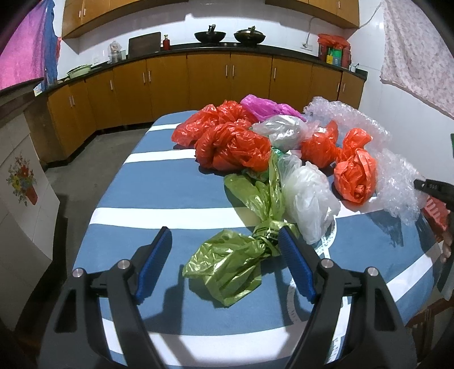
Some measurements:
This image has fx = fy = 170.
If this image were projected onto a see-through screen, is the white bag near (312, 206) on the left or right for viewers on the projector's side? Right
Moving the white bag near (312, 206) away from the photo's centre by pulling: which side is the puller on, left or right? Right
